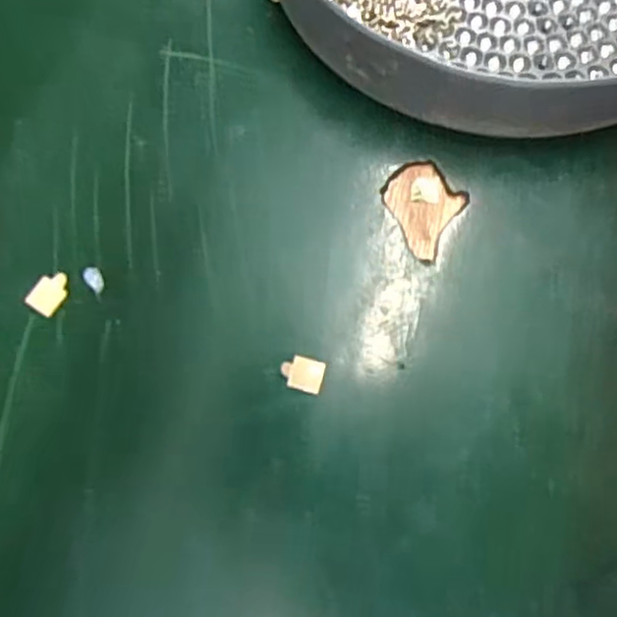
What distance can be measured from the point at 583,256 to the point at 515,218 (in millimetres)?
16

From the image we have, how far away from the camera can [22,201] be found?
125mm

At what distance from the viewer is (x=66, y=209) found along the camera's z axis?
0.12 meters

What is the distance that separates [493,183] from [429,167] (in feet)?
0.05

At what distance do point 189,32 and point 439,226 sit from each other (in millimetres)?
75

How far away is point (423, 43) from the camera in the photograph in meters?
0.13

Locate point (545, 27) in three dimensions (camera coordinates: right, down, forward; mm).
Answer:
(53, -62, 131)

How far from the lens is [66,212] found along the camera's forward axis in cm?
12.5

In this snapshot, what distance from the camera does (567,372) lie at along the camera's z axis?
0.12m

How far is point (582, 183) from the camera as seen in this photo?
0.418 feet

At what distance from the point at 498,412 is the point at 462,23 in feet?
0.28

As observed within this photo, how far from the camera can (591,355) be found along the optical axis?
0.381ft

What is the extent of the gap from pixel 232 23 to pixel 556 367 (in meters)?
0.11

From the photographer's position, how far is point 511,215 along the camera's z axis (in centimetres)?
12.6

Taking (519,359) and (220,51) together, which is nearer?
(519,359)

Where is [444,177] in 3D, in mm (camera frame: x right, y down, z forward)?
(30, -29, 130)

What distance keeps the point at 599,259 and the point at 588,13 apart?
0.187 ft

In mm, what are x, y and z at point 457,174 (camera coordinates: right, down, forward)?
(33, -29, 130)

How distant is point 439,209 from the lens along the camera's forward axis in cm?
12.8
